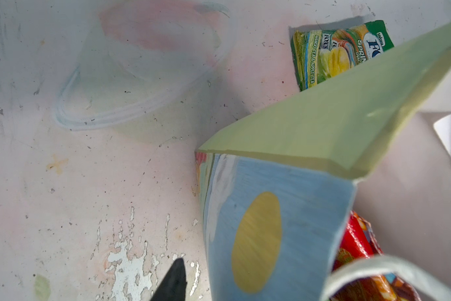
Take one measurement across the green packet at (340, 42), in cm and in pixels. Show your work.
Physical size ≈ 16.4 cm
Edge pixels: (294, 63), (384, 24)
Size in the image = √((384 - 294)² + (63 - 24)²) = 98 px
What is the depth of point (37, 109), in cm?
27.1
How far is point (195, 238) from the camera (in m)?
0.298
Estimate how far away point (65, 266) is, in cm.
26.4
